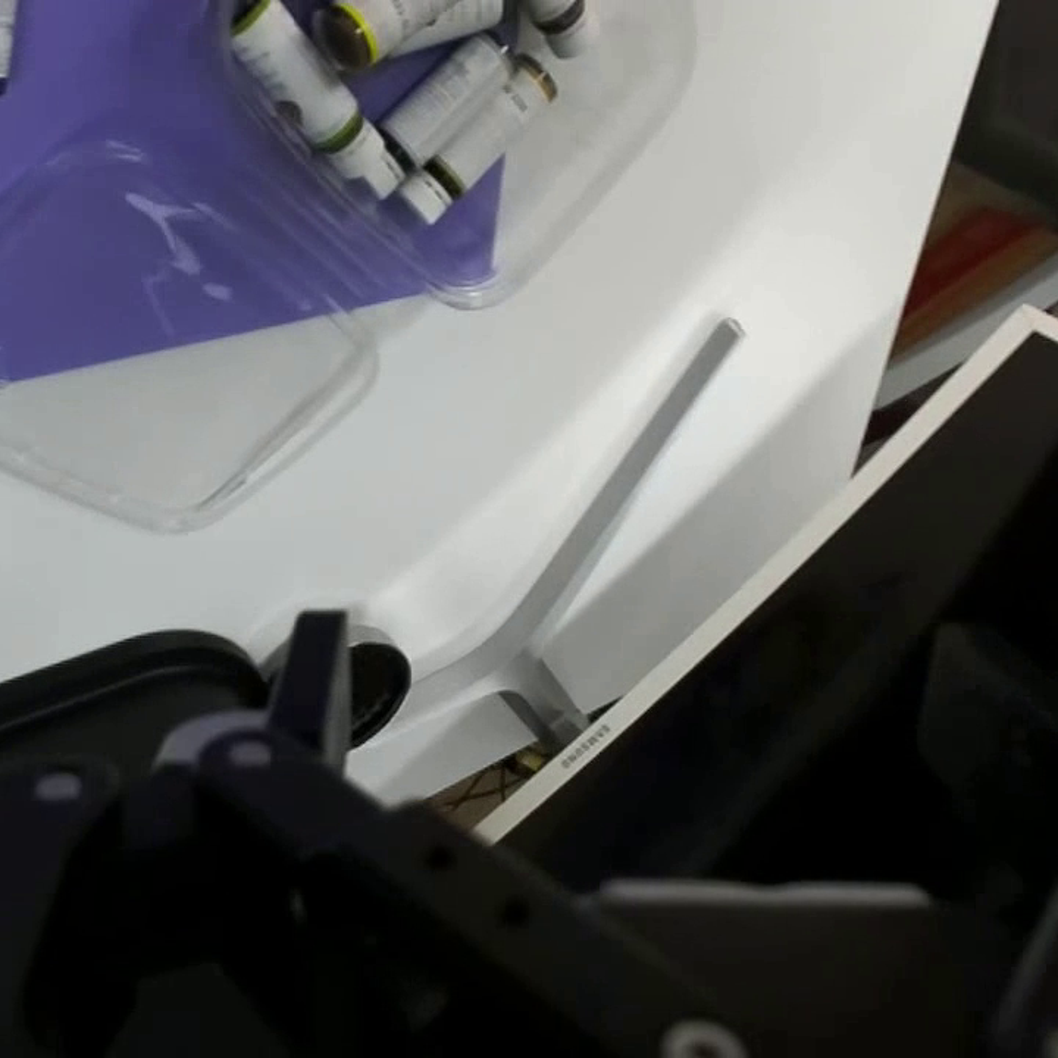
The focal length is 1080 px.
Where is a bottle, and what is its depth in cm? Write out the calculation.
Location: (465, 159)
Opposite edges: (414, 211), (543, 69)
Size in pixels = √((543 - 414)² + (211 - 69)²) = 192 px
Real size ≈ 7.7 cm
Distance = focal length × real size / size in pixels = 1080 × 7.7 / 192 = 43.3 cm
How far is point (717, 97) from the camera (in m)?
0.545
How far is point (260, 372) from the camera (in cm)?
49.2
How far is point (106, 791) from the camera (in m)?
0.108
